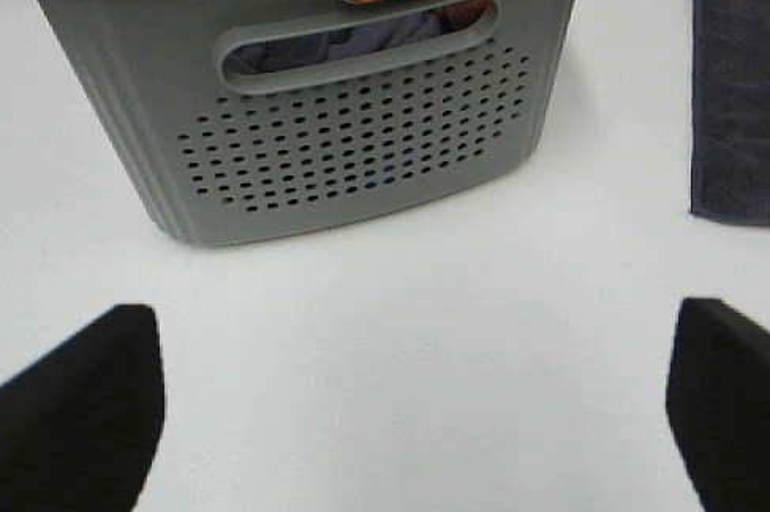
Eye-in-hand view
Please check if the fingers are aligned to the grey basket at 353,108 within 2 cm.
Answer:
No
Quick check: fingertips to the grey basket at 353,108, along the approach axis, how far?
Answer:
I'd say 23.8 cm.
